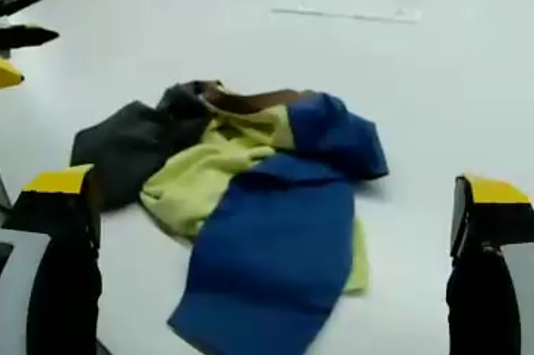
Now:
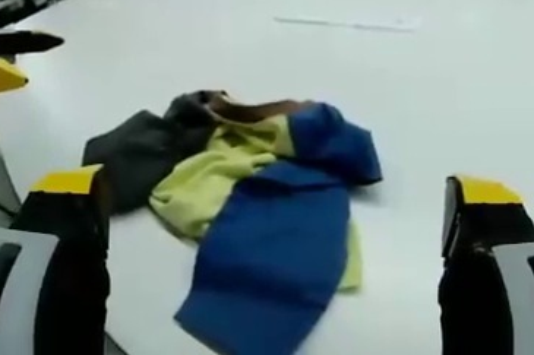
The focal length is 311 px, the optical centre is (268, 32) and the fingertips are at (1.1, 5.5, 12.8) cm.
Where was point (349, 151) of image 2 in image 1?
[352, 143]
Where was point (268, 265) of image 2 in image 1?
[267, 265]
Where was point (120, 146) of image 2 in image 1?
[111, 139]
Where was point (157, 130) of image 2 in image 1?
[149, 122]
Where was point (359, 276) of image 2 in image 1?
[365, 278]
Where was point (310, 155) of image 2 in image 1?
[311, 148]
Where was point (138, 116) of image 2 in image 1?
[129, 107]
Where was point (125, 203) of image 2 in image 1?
[115, 200]
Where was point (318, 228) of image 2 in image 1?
[320, 225]
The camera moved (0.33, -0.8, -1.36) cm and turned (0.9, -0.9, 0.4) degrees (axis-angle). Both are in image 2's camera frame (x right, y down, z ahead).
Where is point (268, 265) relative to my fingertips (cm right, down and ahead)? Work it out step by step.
Same point in image 1: (267, 265)
Lens distortion: too large to triangulate
Estimated depth ≈ 17.0 cm
Right of the camera ≈ 0.0 cm
Down from the camera ≈ 16.1 cm
From the fingertips = (right, down, depth) - fingertips = (0.0, 16.1, 17.0) - (1.1, 5.5, 12.8) = (-1.1, 10.6, 4.2) cm
Between the fingers? no
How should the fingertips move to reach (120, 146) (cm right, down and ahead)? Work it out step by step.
Same point in image 1: (111, 139)
Lens distortion: too large to triangulate
Estimated depth ≈ 29.1 cm
Right of the camera ≈ -16.0 cm
Down from the camera ≈ 12.3 cm
From the fingertips = (right, down, depth) - fingertips = (-16.0, 12.3, 29.1) - (1.1, 5.5, 12.8) = (-17.1, 6.8, 16.3) cm
Between the fingers? no
